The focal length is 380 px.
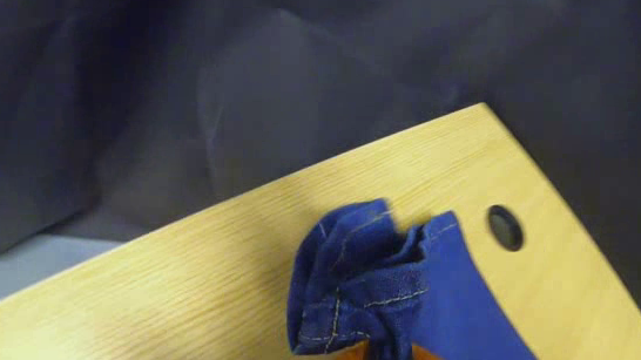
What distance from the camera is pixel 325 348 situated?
14.9cm

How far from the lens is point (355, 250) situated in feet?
0.60

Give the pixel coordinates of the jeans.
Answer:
(464, 327)

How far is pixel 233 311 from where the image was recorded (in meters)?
0.16

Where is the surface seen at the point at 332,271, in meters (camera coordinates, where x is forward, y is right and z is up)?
(0.173, 0.005, -0.049)

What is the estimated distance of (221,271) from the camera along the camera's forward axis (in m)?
0.17

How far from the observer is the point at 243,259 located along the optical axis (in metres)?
0.18

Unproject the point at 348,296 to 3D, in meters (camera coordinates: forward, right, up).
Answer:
(0.162, 0.011, -0.060)

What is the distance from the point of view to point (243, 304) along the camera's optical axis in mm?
167

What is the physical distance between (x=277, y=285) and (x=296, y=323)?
0.081 feet

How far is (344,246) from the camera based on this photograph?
181 mm

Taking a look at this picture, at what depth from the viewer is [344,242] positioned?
18.2cm
